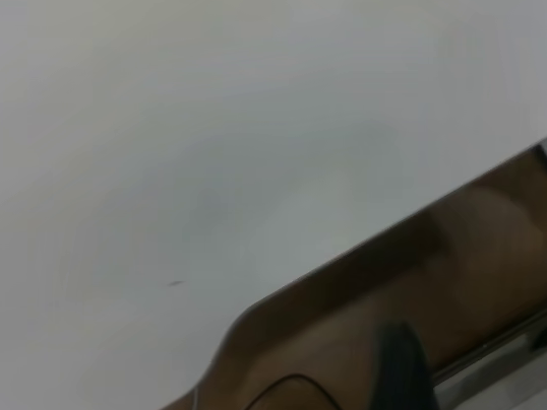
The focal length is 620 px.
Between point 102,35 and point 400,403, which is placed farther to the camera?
point 102,35

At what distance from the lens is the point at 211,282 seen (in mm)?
359

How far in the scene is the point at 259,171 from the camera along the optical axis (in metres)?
0.38

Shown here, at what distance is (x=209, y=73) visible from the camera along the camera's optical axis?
1.339 feet

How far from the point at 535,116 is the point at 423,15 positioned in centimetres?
9.9

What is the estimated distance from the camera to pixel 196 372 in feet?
1.14

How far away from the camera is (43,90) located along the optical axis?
394 mm

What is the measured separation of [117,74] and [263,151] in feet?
0.34

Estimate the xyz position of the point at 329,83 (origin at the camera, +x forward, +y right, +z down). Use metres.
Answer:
(0.406, 0.037, -0.079)

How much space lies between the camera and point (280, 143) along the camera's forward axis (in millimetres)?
393

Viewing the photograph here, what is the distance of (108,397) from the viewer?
0.35m

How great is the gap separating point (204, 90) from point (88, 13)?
88 millimetres

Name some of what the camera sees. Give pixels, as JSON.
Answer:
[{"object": "thin cable", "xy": [292, 377]}]

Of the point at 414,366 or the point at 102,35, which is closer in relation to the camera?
the point at 414,366

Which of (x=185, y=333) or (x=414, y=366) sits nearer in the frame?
(x=414, y=366)

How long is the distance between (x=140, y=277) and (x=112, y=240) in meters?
0.03

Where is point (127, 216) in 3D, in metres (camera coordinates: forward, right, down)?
(0.370, -0.086, 0.007)

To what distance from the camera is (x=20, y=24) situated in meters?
0.41
